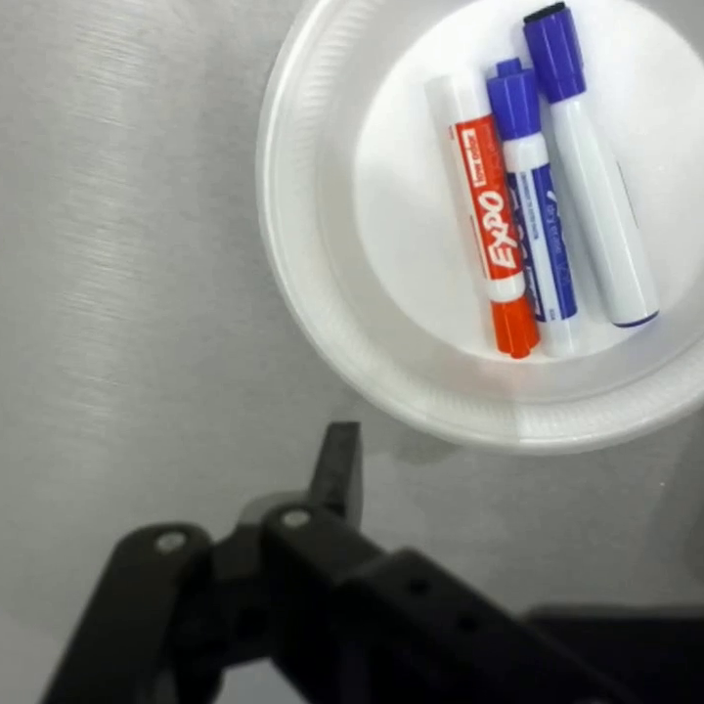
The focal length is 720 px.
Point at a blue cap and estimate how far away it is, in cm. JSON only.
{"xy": [556, 57], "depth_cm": 26.3}
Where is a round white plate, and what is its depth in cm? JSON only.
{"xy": [286, 195], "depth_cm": 28.6}
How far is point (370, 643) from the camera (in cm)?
9.3
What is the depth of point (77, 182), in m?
0.305
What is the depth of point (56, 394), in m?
0.347
